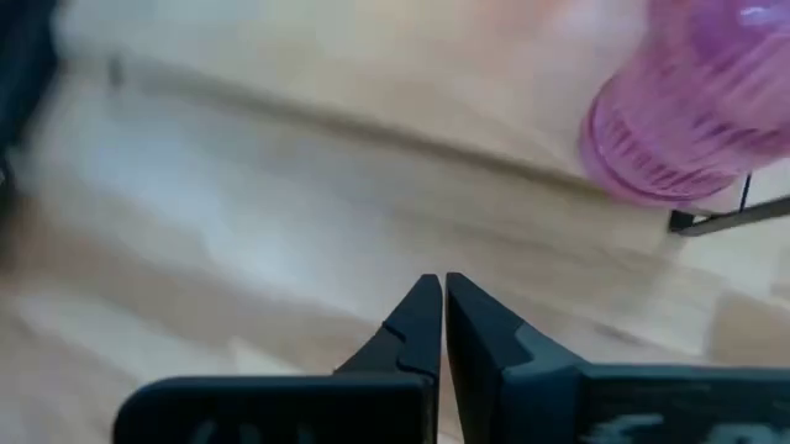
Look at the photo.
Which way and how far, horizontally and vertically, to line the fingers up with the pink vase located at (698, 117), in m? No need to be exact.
right 0.08 meters; up 0.04 meters
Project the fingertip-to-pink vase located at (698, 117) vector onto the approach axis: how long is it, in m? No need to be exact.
0.03 meters
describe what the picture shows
A blurry wrist-cam view of a pale wood-look surface, with a ribbed pink translucent container at the upper right and dark gripper jaws at the bottom.
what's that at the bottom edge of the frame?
black gripper fingers
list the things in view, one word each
gripper, container, surface, rod
